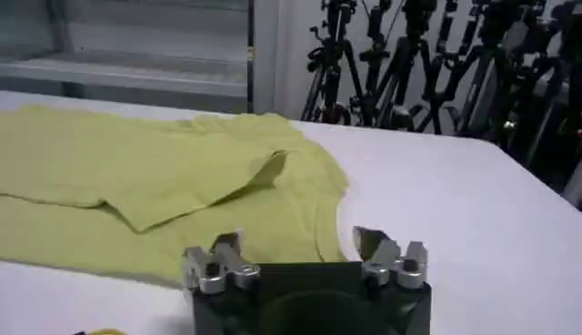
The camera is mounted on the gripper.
The spot at pixel x=303, y=162 and the spot at pixel x=101, y=96: which is further from the camera?
Answer: the spot at pixel x=101, y=96
Measure the straight-line distance from the spot at pixel x=364, y=84 to the spot at pixel x=556, y=30. I need it in inches. Roughly is fine. Spell it out.
Answer: twenty-seven inches
Estimate the camera's range to the spot at pixel x=561, y=172. I need it in inches. Roughly is fine. Spell it out.
Answer: forty-four inches
